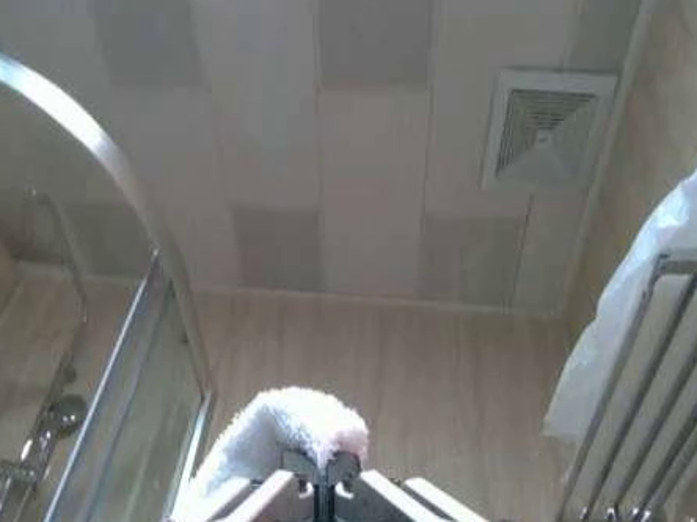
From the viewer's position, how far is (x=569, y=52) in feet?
4.39

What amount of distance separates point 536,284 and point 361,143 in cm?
67.1

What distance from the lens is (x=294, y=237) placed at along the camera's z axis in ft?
5.59

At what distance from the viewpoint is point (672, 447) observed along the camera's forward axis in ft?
3.04

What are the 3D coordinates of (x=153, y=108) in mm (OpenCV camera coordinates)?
(-590, -345, 1509)

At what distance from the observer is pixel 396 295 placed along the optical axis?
178.4 centimetres

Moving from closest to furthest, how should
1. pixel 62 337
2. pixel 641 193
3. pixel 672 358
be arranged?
pixel 672 358 → pixel 641 193 → pixel 62 337

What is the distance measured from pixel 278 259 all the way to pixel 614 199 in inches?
39.19

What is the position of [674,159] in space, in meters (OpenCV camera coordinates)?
(0.666, -0.155, 1.137)

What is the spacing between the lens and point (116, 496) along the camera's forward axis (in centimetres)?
106.2

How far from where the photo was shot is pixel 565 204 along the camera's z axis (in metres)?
1.55

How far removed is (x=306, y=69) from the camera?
1414 mm

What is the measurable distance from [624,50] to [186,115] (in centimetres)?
116.0

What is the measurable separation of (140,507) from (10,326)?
3.010ft

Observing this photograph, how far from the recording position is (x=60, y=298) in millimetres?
1776

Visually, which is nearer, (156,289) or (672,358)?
(672,358)

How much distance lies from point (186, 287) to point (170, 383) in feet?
0.66

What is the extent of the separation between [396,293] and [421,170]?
0.38 metres

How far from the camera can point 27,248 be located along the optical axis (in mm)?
1564

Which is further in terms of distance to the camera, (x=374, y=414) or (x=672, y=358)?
(x=374, y=414)

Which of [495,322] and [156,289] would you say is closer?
[156,289]

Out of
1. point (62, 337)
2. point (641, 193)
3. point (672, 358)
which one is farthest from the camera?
point (62, 337)

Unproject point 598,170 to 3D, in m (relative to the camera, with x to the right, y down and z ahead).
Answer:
(0.679, -0.184, 1.489)
